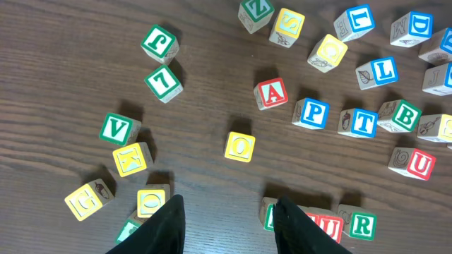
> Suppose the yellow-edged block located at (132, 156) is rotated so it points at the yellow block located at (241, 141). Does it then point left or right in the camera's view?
right
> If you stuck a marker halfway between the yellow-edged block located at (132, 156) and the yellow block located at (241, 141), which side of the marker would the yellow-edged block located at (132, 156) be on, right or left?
left
